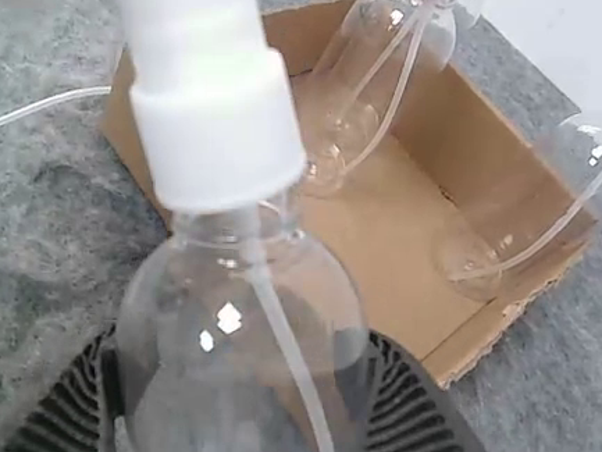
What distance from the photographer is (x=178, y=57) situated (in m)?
0.078

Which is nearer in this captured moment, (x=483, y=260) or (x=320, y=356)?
(x=320, y=356)

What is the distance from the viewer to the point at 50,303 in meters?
0.206

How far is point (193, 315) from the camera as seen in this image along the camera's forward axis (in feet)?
0.332

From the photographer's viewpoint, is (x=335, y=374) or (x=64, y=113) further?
(x=64, y=113)

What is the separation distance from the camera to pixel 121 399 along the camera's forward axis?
0.113 m

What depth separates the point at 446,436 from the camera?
0.320 feet

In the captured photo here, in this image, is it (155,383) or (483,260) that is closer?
(155,383)

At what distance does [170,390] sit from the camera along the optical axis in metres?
0.106

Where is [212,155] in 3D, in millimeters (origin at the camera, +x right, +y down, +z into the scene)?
(-12, -10, 83)

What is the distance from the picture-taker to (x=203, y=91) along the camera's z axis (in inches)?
3.15

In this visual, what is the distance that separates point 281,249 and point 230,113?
2.7 cm

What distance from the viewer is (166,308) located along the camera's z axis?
104 millimetres

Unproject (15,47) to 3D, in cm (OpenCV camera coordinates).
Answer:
(-12.2, -7.6, 26.2)

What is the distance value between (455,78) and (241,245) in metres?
0.249

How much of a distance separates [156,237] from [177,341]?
0.137m

